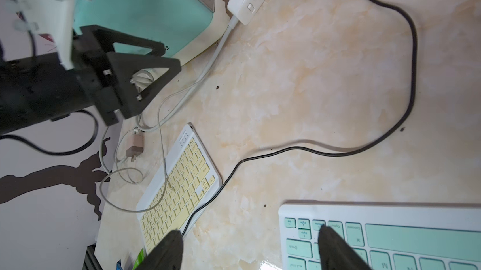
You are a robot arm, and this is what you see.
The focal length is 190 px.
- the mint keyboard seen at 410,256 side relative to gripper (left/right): right
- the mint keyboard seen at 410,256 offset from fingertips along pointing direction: 0.038 m
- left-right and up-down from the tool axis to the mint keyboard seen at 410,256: right 0.135 m / down 0.071 m
